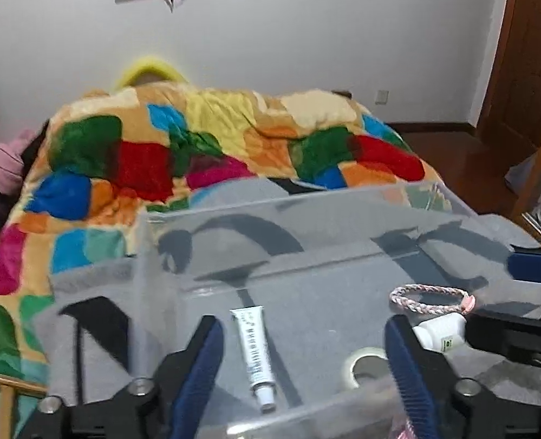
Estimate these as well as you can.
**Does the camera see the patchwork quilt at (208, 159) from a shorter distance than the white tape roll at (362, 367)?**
No.

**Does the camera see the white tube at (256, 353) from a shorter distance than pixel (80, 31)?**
Yes.

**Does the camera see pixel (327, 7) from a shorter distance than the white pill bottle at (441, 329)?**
No.

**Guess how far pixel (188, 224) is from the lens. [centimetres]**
About 23.6 cm from the camera.

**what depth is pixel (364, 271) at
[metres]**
Approximately 0.286 m.

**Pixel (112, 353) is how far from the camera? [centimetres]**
I'd say 21.4 cm.

